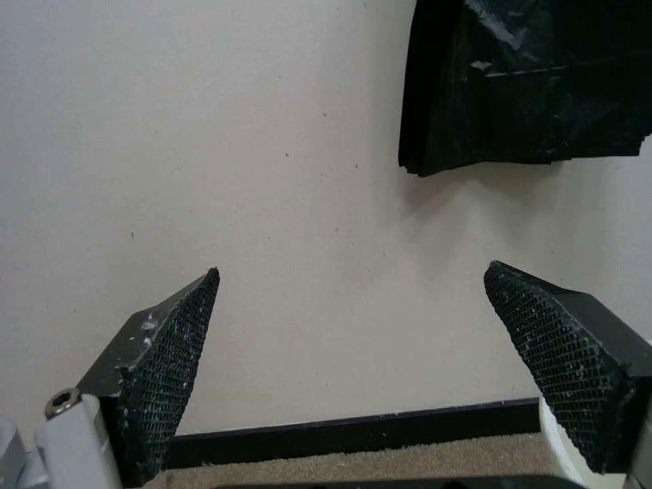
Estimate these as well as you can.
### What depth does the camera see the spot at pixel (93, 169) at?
Somewhere near 51.0cm.

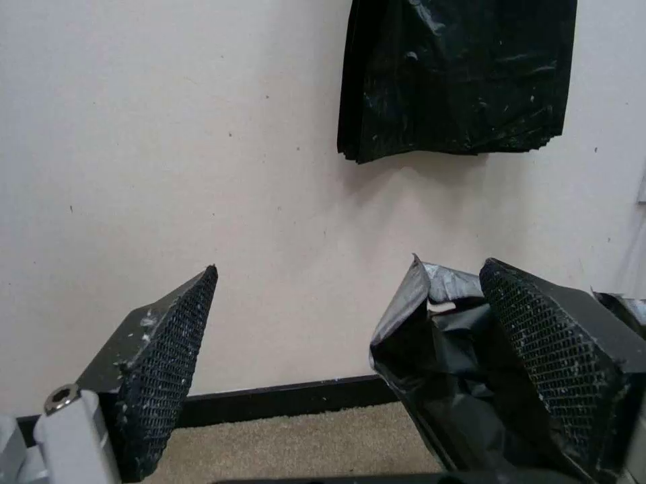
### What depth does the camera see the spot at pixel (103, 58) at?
Somewhere near 46.8cm.

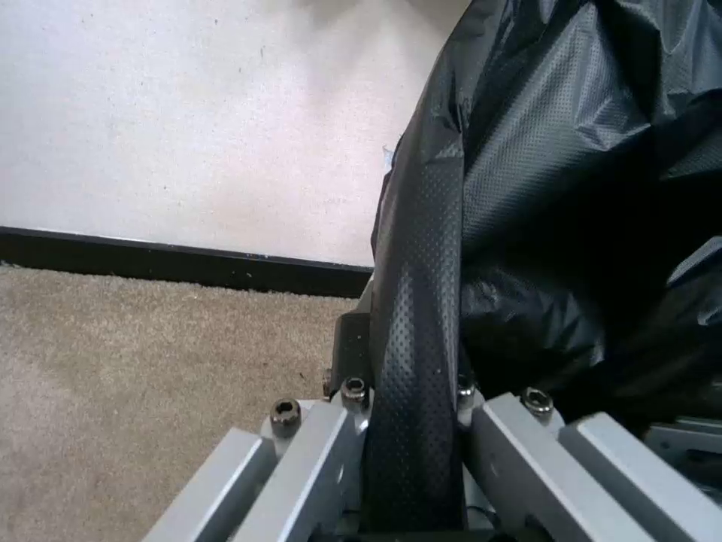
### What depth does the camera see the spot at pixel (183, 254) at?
Somewhere near 56.0cm.

